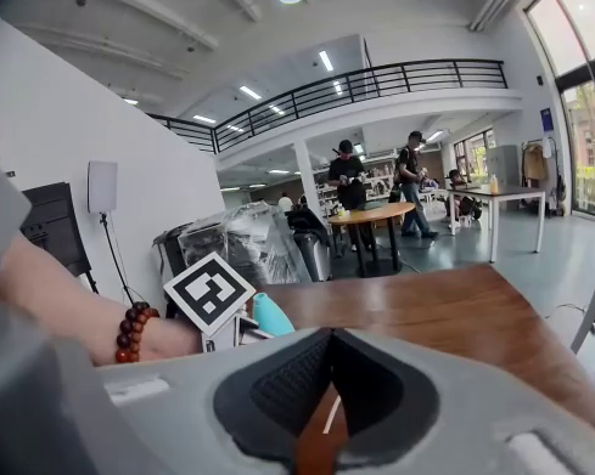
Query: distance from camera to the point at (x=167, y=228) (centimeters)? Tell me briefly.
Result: The point at (x=167, y=228) sits about 189 centimeters away.
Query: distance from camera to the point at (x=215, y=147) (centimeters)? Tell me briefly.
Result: The point at (x=215, y=147) sits about 460 centimeters away.
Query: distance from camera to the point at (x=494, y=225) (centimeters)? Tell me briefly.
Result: The point at (x=494, y=225) sits about 117 centimeters away.
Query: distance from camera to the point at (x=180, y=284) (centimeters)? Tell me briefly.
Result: The point at (x=180, y=284) sits about 16 centimeters away.
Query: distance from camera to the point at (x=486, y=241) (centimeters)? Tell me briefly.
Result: The point at (x=486, y=241) sits about 170 centimeters away.
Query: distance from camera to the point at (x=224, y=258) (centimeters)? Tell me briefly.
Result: The point at (x=224, y=258) sits about 88 centimeters away.
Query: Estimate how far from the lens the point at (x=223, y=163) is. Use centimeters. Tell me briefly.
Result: I'd estimate 459 centimeters.
